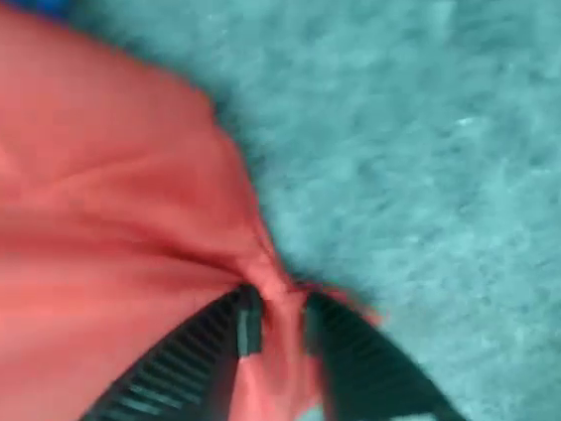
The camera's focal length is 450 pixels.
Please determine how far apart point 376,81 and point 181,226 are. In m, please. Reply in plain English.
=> Straight-line distance, point 376,81 to point 181,226: 0.057m.
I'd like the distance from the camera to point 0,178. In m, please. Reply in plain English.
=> Looking through the camera, point 0,178 is about 0.099m away.
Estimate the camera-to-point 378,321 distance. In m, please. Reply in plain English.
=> Point 378,321 sits 0.124m from the camera.
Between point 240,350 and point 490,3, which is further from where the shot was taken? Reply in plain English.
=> In this photo, of point 490,3 and point 240,350, the more distant one is point 240,350.
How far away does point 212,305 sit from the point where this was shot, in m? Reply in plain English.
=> The distance between the lens and point 212,305 is 0.116m.
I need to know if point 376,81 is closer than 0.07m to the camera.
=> No
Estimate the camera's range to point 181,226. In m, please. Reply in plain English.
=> Point 181,226 appears at a camera distance of 0.110m.
